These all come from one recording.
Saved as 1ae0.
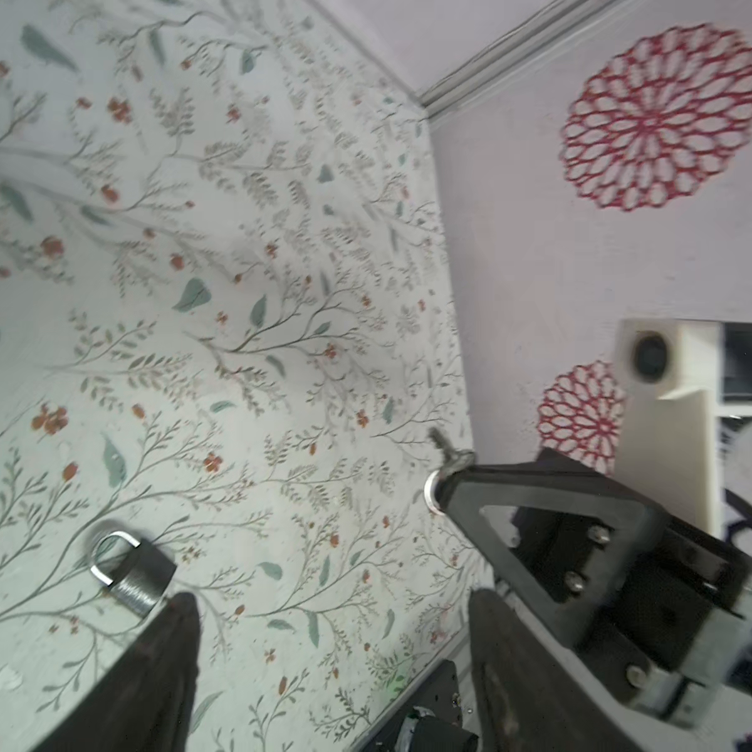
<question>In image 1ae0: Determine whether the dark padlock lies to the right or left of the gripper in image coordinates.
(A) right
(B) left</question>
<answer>B</answer>
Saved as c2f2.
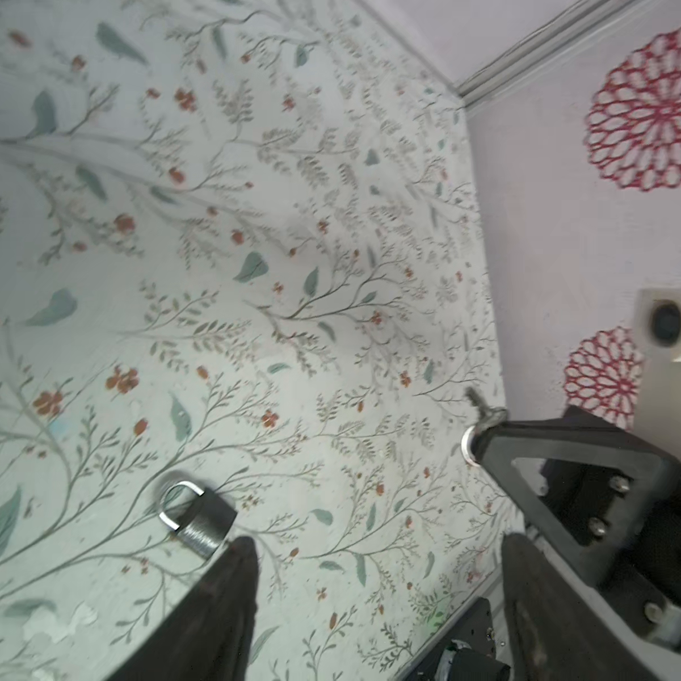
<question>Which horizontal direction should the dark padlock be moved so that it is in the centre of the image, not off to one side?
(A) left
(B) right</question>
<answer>B</answer>
